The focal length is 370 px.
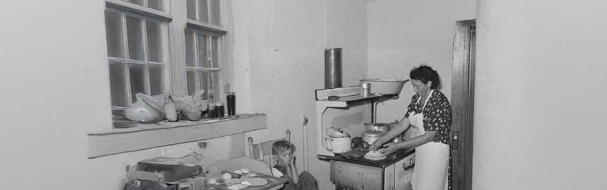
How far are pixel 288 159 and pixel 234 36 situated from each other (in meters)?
1.08

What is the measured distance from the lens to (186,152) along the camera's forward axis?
8.16ft

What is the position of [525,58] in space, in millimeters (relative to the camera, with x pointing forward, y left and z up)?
(377, -235, 39)

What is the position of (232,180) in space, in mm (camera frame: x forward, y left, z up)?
(2331, 429, -525)

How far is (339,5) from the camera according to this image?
396 centimetres

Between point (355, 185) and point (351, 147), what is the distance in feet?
1.38

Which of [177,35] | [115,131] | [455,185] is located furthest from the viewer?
[455,185]

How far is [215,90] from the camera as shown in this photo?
3051 mm

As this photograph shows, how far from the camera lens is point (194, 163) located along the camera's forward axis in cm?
228

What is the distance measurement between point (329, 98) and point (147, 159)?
1.79 m

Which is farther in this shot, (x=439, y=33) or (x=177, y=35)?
(x=439, y=33)

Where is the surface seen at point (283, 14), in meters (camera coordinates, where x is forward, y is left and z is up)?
(3.20, 0.16, 0.68)

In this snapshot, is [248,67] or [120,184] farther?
[248,67]

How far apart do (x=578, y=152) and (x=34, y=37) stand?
2.12 meters

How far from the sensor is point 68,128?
1944mm

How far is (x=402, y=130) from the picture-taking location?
128 inches

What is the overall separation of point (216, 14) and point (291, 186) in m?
1.47

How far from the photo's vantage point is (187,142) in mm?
2481

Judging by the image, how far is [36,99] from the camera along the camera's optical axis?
72.1 inches

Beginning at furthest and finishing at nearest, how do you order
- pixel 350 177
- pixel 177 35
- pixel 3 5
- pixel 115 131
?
pixel 350 177
pixel 177 35
pixel 115 131
pixel 3 5

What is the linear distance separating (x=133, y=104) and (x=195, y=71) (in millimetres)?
651

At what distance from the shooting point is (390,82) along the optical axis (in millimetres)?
3967
